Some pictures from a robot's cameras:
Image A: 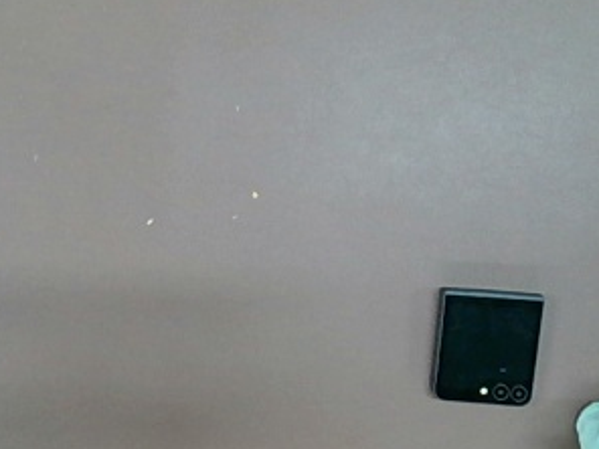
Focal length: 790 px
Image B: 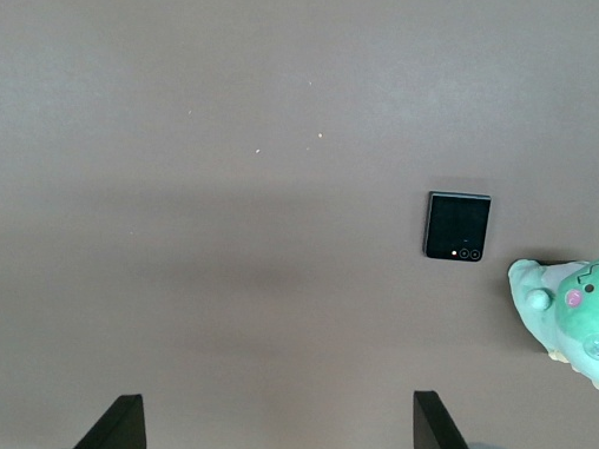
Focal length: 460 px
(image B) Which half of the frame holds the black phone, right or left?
right
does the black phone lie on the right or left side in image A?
right
